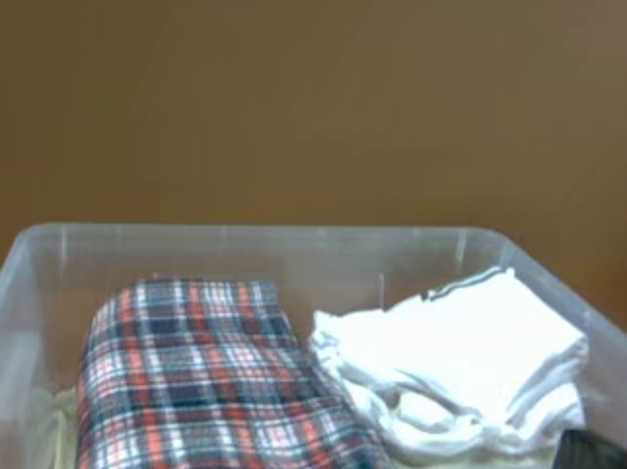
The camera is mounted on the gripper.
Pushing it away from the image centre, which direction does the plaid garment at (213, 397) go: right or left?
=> left
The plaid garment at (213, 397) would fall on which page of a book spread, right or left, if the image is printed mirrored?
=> right
